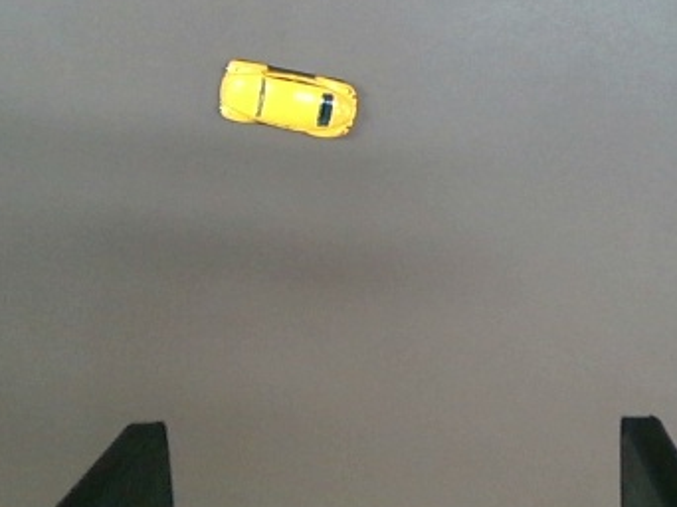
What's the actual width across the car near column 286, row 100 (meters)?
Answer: About 0.042 meters across.
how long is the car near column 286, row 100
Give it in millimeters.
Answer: Looks like 105 millimeters.
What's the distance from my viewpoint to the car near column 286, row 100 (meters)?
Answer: 0.575 meters, roughly.
